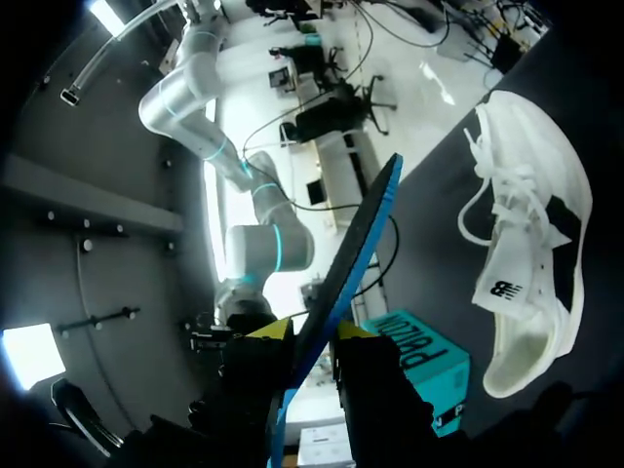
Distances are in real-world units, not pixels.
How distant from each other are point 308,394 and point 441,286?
384.6 centimetres

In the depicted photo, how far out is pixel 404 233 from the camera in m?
0.54

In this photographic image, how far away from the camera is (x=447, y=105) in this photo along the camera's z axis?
2.927 ft

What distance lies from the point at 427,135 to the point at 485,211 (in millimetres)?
1416

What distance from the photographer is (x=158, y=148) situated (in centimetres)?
259.8

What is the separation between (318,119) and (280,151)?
1764 mm

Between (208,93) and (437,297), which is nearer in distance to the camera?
(208,93)

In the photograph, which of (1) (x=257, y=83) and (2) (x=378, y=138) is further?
(1) (x=257, y=83)

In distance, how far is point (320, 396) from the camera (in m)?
3.01

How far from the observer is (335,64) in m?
2.41

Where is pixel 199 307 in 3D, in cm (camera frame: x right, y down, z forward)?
(-184.4, 111.6, 286.9)

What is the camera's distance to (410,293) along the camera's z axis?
1.830 ft

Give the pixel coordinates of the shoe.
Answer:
(531,234)

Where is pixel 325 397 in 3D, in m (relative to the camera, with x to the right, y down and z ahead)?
(0.235, 2.935, 3.000)

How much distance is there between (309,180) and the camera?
3.19 metres

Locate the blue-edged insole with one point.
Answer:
[361, 234]

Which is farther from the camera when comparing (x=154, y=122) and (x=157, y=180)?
(x=157, y=180)

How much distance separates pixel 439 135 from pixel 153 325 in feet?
12.05

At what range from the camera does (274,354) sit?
0.07 metres
